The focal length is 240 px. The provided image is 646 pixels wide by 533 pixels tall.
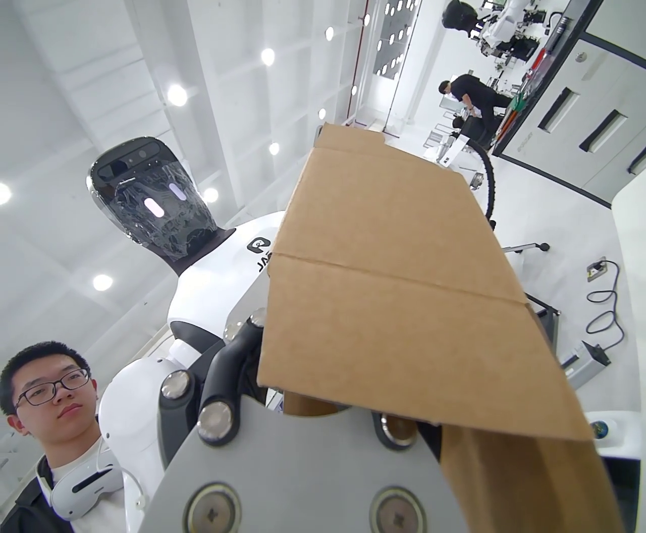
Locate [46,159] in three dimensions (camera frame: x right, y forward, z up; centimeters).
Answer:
(-353.7, 303.1, 140.6)

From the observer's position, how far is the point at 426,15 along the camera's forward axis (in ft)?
17.143

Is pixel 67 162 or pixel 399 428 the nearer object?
pixel 399 428

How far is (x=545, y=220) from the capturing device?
1790 mm

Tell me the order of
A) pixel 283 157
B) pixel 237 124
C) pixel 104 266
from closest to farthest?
pixel 104 266, pixel 237 124, pixel 283 157

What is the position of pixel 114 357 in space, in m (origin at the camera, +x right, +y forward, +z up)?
(-4.111, 5.010, -1.982)

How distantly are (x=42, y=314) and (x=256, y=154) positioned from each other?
4.840 metres

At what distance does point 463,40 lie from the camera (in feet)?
17.005

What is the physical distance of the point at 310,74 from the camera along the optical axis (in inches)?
221.72

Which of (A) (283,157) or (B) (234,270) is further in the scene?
(A) (283,157)

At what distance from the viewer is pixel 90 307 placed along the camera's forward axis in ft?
14.264

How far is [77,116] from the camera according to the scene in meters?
3.038

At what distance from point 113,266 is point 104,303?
30.96 inches

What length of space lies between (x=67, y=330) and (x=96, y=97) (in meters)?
3.922

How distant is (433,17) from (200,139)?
6.184 m

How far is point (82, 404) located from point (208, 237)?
49.7 centimetres

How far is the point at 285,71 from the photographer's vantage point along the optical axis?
5089 mm

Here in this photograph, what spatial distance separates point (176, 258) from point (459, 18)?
2.430 metres

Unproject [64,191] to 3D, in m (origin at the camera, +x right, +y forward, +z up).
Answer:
(-3.558, 3.363, 1.054)

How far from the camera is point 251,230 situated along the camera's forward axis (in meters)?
0.396

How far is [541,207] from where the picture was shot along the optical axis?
1.925 m

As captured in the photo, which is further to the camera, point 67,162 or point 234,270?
point 67,162

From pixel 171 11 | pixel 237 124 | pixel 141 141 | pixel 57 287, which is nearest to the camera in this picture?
pixel 141 141
